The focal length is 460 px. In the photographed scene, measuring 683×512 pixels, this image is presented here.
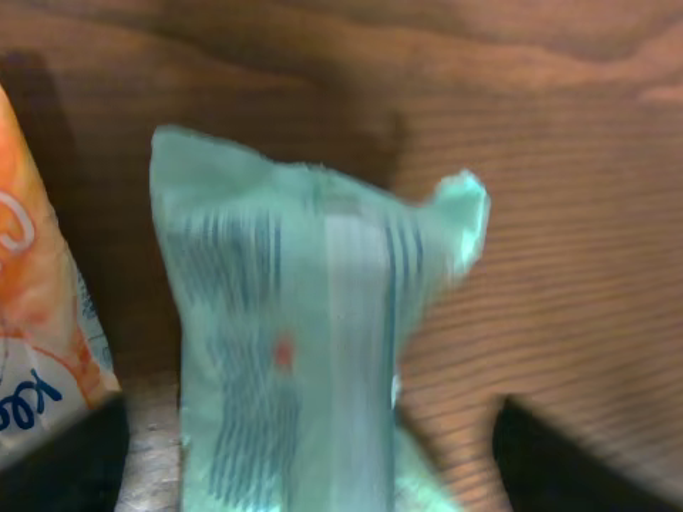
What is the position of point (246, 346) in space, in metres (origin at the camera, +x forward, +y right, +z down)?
(0.096, -0.020, 0.019)

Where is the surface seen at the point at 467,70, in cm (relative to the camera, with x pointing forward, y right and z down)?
(15.1, 4.0, -6.0)

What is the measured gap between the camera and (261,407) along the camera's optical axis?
3.77 inches

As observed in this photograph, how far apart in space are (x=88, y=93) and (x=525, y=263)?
139 millimetres

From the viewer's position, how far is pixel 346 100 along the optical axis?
0.134 meters

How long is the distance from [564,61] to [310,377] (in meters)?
0.146

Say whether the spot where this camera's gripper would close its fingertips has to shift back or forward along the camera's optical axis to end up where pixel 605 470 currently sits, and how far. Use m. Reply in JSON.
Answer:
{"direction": "back", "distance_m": 0.028}

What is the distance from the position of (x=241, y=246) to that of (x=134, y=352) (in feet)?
0.140

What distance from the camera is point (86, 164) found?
4.15 inches

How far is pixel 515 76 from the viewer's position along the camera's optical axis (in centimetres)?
16.0

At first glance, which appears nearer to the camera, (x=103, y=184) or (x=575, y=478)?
(x=575, y=478)

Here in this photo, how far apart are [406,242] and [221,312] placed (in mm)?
42

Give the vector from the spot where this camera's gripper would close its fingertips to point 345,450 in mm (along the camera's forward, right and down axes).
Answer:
(1, 9, 6)

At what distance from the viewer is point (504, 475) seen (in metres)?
0.087

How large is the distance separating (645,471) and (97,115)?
219 mm

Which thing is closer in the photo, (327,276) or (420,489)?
(327,276)

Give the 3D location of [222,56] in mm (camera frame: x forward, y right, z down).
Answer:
(119, -31, -53)

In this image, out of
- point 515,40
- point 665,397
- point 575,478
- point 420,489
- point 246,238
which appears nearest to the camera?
point 575,478

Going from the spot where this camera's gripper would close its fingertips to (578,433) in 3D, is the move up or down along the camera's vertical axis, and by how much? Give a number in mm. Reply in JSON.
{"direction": "down", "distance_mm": 28}

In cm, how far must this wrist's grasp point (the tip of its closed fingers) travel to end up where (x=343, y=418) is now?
0.8

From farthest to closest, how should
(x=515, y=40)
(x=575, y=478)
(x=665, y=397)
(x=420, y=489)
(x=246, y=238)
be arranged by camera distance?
(x=665, y=397)
(x=515, y=40)
(x=420, y=489)
(x=246, y=238)
(x=575, y=478)

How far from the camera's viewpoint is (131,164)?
110 millimetres

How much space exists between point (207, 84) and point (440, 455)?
0.127 meters

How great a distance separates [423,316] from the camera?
14.2cm

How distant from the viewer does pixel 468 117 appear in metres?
0.151

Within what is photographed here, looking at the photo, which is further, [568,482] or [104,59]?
[104,59]

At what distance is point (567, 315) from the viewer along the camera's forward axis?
0.166 m
